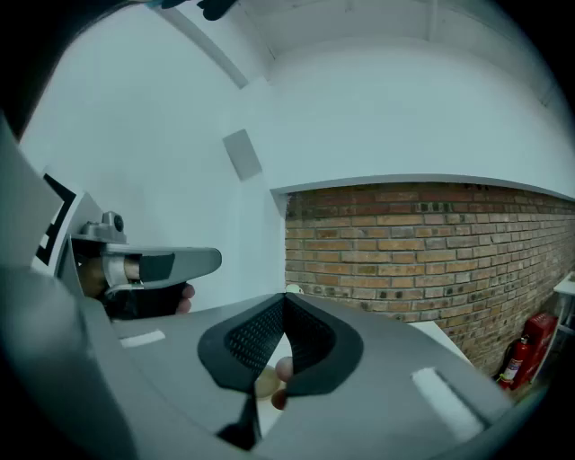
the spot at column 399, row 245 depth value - 51.8 cm
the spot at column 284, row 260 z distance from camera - 74.2 cm
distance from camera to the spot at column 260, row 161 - 61.1 cm
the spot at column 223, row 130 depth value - 57.3 cm
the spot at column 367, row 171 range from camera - 47.5 cm
